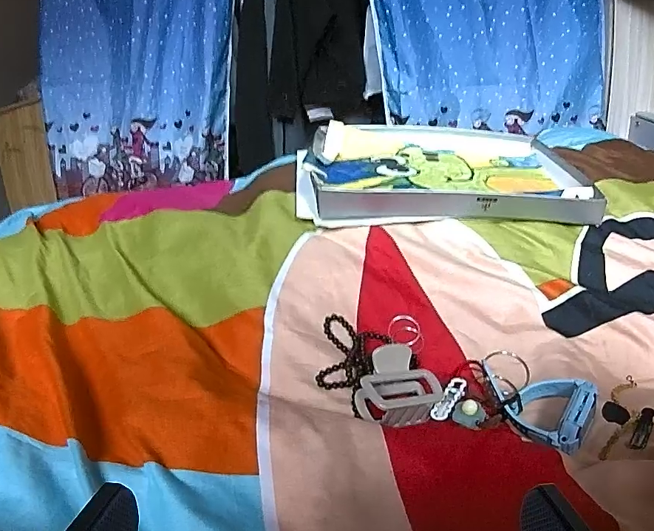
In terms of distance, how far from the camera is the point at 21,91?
1383 millimetres

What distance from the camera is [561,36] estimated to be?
3.295 ft

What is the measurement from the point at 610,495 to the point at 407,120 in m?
1.097

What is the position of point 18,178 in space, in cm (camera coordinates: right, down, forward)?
(-116.2, -39.6, 143.2)

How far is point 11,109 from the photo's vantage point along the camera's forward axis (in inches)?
51.65

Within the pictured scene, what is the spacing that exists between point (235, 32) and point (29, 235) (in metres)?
0.811

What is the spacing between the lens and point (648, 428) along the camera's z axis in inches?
10.42

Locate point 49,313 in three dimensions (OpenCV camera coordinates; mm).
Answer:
(-296, 38, 420)

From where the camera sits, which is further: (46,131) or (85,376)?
(46,131)

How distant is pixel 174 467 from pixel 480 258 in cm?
35.8

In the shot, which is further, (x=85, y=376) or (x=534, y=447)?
(x=85, y=376)

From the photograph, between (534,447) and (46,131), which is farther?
(46,131)

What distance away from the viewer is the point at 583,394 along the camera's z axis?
0.282m

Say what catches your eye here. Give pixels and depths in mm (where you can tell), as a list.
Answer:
- flat silver box [448, 185]
- colourful bedspread [101, 377]: 340 mm
- blue watch [563, 410]
- dark bead bracelet [339, 351]

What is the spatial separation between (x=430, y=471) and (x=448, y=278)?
0.232 m

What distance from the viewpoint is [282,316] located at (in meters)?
0.402

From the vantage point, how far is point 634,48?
1049 millimetres

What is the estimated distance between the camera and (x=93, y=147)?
123.4 cm
